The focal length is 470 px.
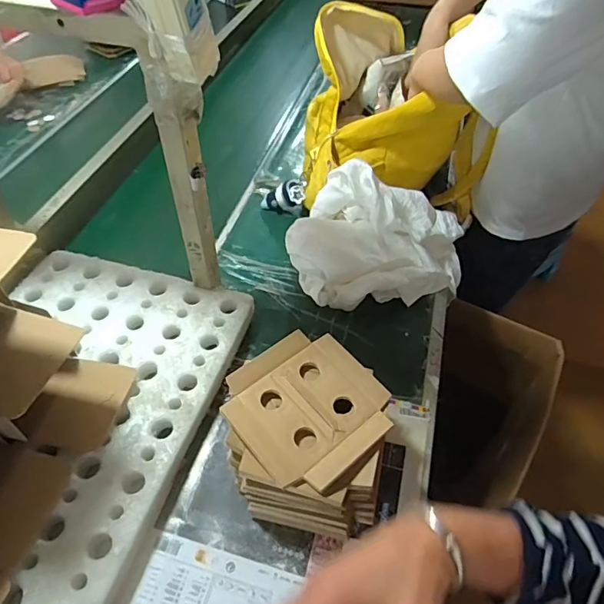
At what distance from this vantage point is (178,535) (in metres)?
0.54

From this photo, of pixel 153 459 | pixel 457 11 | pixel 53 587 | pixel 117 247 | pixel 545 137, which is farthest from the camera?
pixel 117 247

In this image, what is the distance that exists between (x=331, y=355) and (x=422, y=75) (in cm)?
43.6

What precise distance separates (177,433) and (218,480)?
79 millimetres

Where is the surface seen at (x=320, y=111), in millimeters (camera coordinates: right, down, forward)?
(33, -337, 822)

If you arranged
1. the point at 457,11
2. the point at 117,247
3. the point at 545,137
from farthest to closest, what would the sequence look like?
the point at 117,247, the point at 457,11, the point at 545,137

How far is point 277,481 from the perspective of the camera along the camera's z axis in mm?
485

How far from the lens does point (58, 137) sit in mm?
1101

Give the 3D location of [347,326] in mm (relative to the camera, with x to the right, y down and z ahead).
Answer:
(73, 38, 740)

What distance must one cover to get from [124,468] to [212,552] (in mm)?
143

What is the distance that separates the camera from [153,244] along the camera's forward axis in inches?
35.28

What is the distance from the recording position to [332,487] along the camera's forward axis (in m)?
0.49

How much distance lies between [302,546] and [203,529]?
0.12 meters

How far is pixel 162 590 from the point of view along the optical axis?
20.05 inches

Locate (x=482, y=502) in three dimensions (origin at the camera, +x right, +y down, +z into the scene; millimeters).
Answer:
(328, 364, 848)

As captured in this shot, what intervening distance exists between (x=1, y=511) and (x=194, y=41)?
0.55 metres

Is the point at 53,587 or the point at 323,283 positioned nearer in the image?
the point at 53,587

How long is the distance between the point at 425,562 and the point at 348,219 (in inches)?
22.42

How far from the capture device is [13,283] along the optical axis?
73.6 centimetres

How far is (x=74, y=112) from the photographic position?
3.756 ft

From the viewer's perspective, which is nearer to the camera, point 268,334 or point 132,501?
point 132,501

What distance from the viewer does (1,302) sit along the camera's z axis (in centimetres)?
54.5

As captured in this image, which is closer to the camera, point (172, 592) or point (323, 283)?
point (172, 592)
